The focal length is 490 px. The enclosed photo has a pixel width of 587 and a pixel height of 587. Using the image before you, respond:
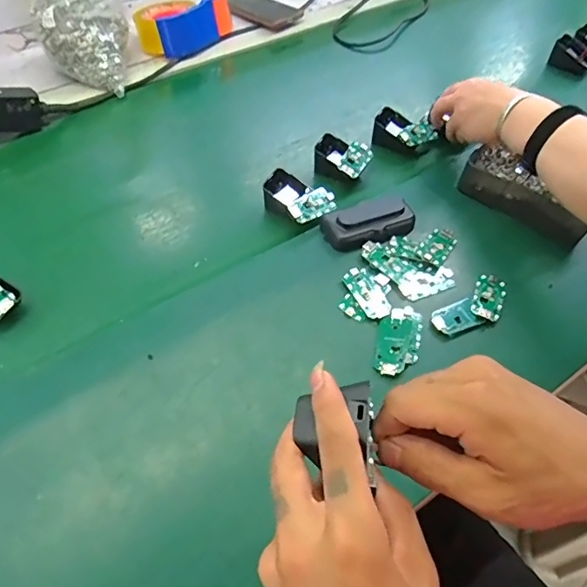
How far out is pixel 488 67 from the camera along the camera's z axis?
851 mm

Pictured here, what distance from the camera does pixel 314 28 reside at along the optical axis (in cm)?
88.3

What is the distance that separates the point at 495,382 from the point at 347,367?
247mm

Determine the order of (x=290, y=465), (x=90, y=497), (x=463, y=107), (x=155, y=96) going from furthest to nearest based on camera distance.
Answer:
(x=155, y=96)
(x=463, y=107)
(x=90, y=497)
(x=290, y=465)

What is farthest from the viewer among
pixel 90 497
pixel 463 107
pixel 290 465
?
pixel 463 107

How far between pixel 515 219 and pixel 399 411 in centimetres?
45.0

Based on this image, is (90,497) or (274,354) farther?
(274,354)

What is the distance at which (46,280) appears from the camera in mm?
522

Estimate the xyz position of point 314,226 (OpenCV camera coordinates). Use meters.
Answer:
(0.025, -0.079, 0.581)

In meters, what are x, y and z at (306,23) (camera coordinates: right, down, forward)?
(0.023, -0.495, 0.900)

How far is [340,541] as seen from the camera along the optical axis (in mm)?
196

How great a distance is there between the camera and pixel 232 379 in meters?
0.459

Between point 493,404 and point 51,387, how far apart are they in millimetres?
425

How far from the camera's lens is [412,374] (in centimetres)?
48.0

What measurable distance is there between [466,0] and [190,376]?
1074 millimetres

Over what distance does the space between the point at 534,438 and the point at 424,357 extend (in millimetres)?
265

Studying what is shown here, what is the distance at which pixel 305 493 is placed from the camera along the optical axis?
0.755ft

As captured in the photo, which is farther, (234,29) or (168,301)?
(234,29)

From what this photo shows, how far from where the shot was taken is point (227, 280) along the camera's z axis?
54.8 centimetres

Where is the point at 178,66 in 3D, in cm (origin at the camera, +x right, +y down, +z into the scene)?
(-18.4, -36.5, 78.8)

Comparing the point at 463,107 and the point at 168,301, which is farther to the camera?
the point at 463,107

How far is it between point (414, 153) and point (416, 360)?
0.336 metres

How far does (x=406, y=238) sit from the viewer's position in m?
0.572
